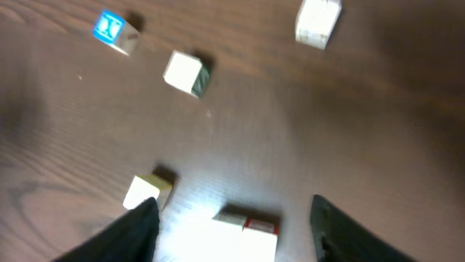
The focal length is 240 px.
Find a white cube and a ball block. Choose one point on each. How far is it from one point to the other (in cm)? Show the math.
White cube: pixel (149, 185), depth ~ 22.6 cm
Ball block: pixel (186, 76), depth ~ 22.6 cm
Difference in the image plane ~ 11.1 cm
Depth difference = 22.6 - 22.6 = 0.0 cm
Total distance = sqrt(difference in the image plane**2 + depth difference**2) = sqrt(11.1**2 + 0.0**2) = 11.1 cm
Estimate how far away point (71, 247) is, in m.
0.271
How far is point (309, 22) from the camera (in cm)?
20.9
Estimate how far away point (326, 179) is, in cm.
22.1
